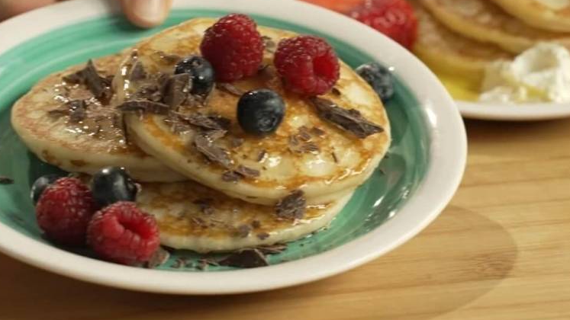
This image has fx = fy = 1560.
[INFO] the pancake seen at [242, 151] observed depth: 0.48 m
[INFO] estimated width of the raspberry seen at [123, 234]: 0.02 m
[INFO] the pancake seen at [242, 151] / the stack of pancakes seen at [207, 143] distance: 0.01 m
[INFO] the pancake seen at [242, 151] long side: 0.09 m
